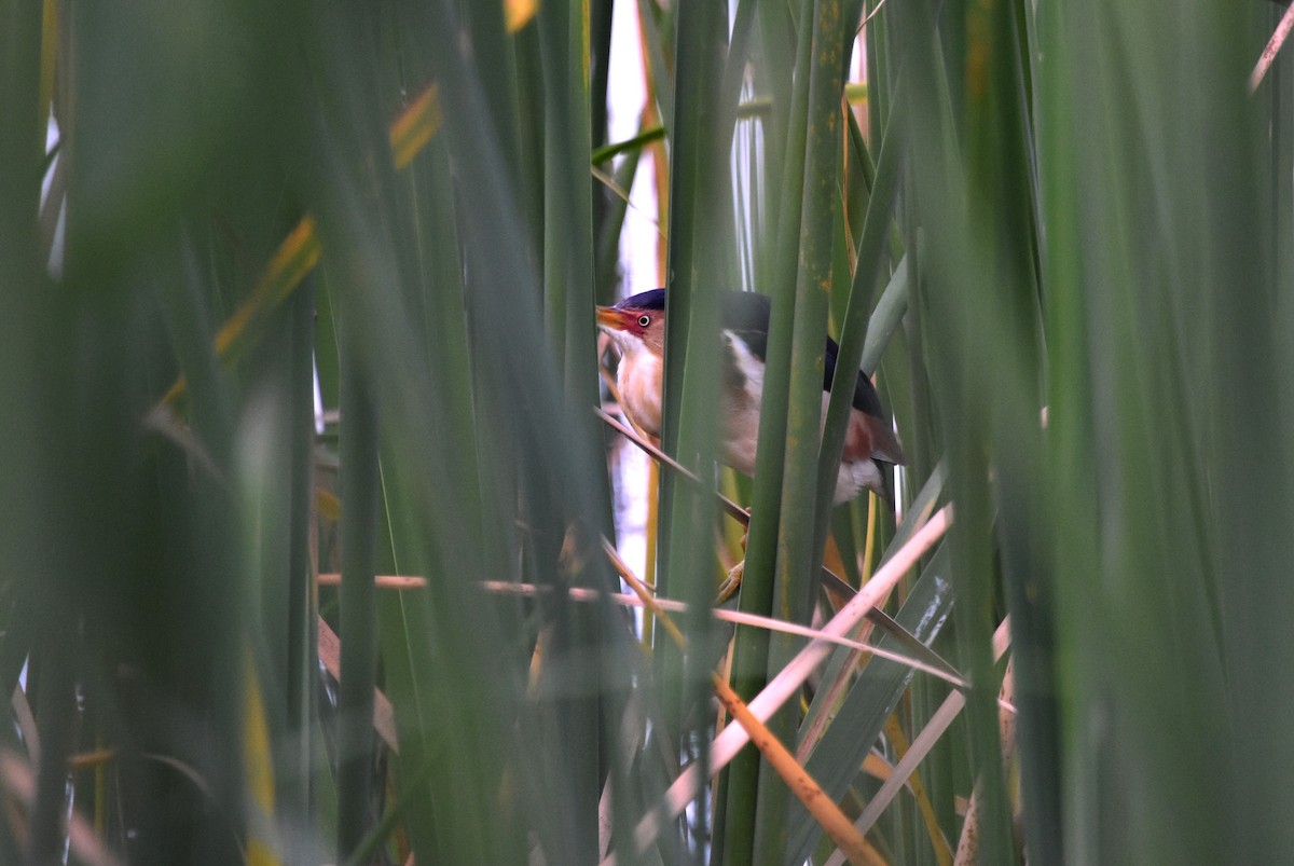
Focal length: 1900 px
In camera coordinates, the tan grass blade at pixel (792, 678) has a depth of one hundred fifty centimetres.
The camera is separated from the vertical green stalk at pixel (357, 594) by one hundred twenty-seven centimetres.
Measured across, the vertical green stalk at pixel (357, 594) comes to two centimetres.
